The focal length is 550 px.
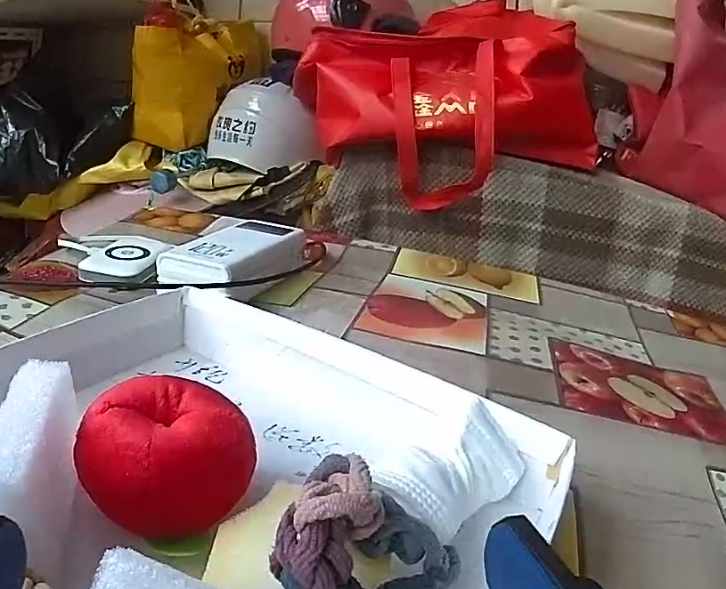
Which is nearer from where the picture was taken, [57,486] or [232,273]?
[57,486]

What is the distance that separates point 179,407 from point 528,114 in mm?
604

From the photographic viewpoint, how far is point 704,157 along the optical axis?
0.604m

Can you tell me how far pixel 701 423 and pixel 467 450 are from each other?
24.9 centimetres

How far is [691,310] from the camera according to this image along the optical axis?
1.987ft

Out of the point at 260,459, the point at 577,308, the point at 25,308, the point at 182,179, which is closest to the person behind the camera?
the point at 260,459

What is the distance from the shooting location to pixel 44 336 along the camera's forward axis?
253 mm

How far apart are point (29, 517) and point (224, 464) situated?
0.073 m

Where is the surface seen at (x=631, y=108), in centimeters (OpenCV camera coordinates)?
(43.4, -30.0, 76.3)

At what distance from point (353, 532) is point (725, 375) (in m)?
0.456

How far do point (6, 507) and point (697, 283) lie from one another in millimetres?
756

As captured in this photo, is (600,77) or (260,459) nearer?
(260,459)

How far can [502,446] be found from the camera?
0.237 metres

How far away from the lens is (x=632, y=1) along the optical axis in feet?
2.103

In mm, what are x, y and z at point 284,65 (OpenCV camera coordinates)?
(-114, -382, 849)

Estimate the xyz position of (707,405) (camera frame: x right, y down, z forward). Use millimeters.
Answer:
(288, 78, 380)

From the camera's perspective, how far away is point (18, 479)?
139 mm

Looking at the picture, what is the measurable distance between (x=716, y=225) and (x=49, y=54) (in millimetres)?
1323

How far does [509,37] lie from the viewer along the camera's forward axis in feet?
2.178

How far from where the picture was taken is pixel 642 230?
2.164ft

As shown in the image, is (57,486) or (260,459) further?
(260,459)

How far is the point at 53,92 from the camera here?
92.3 cm

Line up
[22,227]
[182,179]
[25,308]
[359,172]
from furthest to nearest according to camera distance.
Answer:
[22,227], [182,179], [359,172], [25,308]
